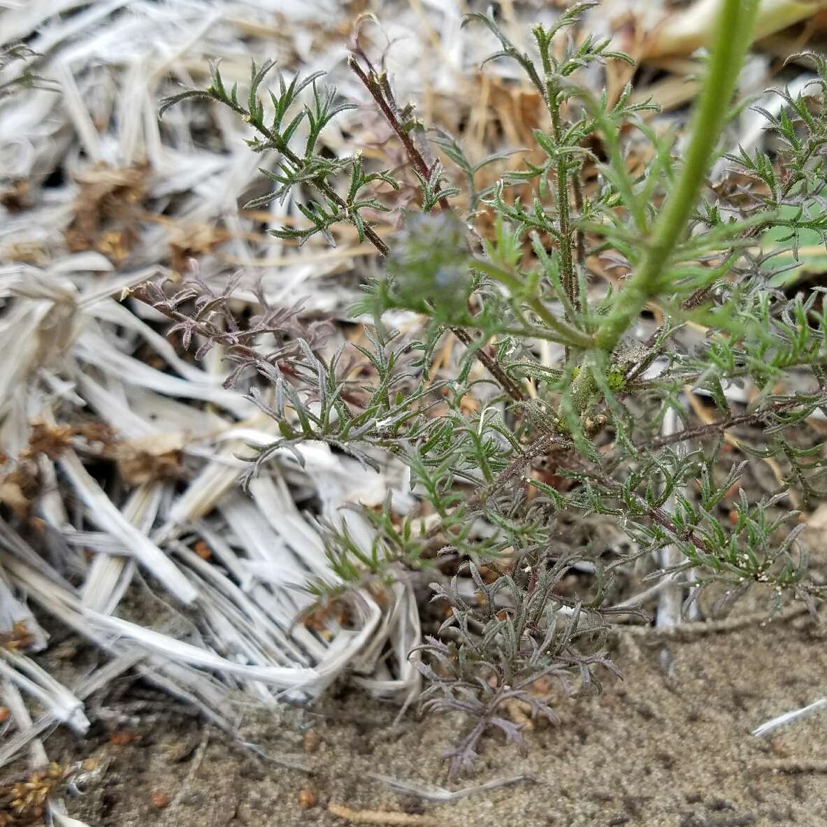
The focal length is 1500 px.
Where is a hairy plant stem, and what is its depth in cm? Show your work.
Location: (427, 175)
Edge pixels: (355, 40), (516, 401)
Apparent size = √((516 - 355)² + (401 - 40)²) = 395 px
Physical size ≈ 7.4 cm
Depth = focal length × physical size / apparent size = 1500 × 7.4 / 395 = 28.1 cm
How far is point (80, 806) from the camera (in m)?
0.307
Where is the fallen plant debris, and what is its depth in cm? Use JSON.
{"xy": [386, 818], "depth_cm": 30.5}
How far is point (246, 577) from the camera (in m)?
0.338
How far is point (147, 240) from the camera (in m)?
0.370
